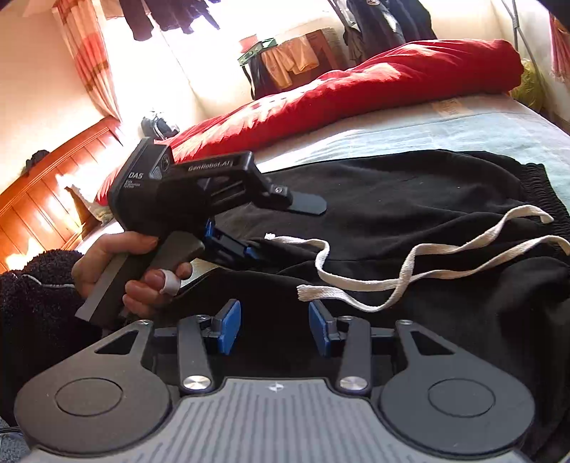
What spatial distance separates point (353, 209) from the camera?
11.87 inches

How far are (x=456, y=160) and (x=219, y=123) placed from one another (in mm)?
916

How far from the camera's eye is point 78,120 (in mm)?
1276

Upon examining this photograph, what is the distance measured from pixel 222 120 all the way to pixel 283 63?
0.94 m

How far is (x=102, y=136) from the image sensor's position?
141.9 cm

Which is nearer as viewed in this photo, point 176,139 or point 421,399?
point 421,399

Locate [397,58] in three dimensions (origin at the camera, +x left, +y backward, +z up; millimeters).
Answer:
(-328, -539, 515)

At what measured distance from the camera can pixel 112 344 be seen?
7.2cm

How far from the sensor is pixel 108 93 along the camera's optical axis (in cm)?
137.9

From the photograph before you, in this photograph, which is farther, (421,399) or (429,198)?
(429,198)

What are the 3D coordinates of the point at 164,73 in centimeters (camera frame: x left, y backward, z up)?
(112.0, -205.9, 170.7)

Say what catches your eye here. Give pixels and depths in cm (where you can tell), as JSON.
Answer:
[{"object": "red quilt", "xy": [356, 89], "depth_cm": 55.9}, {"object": "rack", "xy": [517, 26]}, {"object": "sweatpants", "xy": [410, 192], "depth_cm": 28.5}, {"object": "wooden headboard", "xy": [53, 199], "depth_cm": 108.9}, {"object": "drawstring", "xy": [356, 285], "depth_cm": 21.1}]

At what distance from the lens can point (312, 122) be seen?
648 millimetres

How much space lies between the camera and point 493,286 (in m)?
0.15

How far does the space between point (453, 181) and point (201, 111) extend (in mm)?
2800

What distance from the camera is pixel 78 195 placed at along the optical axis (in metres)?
1.21

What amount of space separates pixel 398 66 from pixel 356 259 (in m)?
0.62

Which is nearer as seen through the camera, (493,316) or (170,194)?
(493,316)
